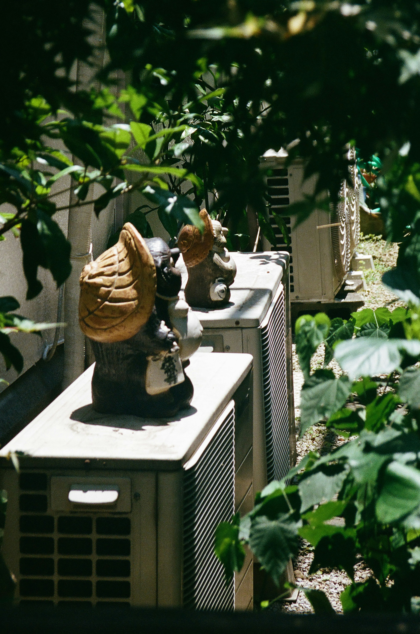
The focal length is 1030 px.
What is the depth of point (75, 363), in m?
2.637
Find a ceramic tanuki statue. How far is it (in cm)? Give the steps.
Position in the image: (137, 329)
Opposite edges: (128, 222), (147, 416)
Apparent size = √((147 - 128)² + (416 - 222)²) = 195 px
True size ≈ 37.2 cm
Depth = focal length × true size / apparent size = 1030 × 37.2 / 195 = 196.5 cm
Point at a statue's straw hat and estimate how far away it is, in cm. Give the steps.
Position in the image: (118, 290)
Opposite edges: (101, 342), (137, 230)
Apparent size = √((137 - 101)² + (342 - 230)²) = 118 px
True size ≈ 21.6 cm
Depth = focal length × true size / apparent size = 1030 × 21.6 / 118 = 188.5 cm
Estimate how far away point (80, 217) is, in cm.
256.2
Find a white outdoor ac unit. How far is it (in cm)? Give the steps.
Position in the image: (267, 350)
Opposite edges: (246, 253), (277, 478)
Apparent size = √((277 - 246)² + (478 - 253)²) = 227 px
True size ≈ 56.3 cm
Depth = focal length × true size / apparent size = 1030 × 56.3 / 227 = 255.5 cm
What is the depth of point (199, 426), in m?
1.946
